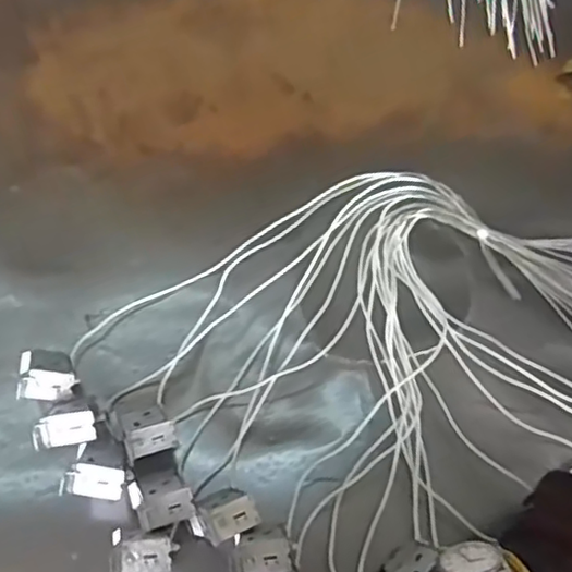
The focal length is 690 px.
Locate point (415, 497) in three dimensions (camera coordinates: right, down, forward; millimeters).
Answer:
(95, 157, 500)

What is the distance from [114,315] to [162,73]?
0.935ft

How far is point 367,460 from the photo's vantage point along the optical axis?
1.650 feet

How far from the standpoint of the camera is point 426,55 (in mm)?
778

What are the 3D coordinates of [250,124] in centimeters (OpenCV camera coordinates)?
(-3.6, -15.6, 69.7)

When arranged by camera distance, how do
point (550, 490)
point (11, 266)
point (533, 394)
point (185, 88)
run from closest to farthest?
point (550, 490) < point (533, 394) < point (11, 266) < point (185, 88)

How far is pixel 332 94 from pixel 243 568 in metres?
0.49

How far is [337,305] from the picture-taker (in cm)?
57.5

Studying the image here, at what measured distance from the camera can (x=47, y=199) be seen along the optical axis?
2.103 ft

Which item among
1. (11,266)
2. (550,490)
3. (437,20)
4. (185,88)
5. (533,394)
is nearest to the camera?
(550,490)

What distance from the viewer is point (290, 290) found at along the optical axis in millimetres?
591

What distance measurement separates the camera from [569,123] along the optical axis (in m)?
0.72

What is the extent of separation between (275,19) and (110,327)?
1.389 ft

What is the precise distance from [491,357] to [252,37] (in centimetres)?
45.4

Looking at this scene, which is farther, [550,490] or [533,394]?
[533,394]

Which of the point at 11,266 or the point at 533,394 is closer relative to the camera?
the point at 533,394

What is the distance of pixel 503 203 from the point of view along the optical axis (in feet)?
2.19

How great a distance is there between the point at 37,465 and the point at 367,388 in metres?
0.26

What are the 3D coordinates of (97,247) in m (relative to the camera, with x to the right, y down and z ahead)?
(-0.168, -0.032, 0.620)

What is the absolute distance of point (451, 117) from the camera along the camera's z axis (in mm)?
705

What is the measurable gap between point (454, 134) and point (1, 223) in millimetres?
435

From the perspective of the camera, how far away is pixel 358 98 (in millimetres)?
728

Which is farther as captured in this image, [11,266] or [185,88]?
[185,88]
